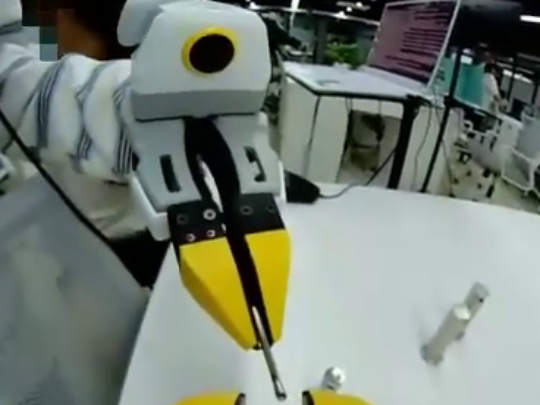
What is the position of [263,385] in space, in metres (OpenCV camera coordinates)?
(-0.005, 0.143, 0.215)

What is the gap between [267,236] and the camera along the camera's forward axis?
0.14 metres

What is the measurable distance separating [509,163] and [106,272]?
282.8 centimetres

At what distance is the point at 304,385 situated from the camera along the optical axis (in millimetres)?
217

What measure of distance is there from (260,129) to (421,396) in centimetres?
24.7

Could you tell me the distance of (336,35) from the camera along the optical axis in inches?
182.26

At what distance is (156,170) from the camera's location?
0.14m

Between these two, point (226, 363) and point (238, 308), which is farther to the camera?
point (226, 363)

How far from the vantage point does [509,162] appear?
205.0 centimetres

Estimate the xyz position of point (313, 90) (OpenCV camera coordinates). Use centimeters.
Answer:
(7.8, -20.8, 54.3)

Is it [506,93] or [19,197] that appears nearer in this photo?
[19,197]

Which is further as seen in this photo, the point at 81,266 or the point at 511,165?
the point at 511,165

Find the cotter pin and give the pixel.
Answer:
(270,363)

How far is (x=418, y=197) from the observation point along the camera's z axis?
544mm

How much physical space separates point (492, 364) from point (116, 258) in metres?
0.40

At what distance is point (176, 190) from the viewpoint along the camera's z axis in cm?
14.0

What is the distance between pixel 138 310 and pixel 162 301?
0.087 ft

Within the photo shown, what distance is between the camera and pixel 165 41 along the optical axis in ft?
0.42
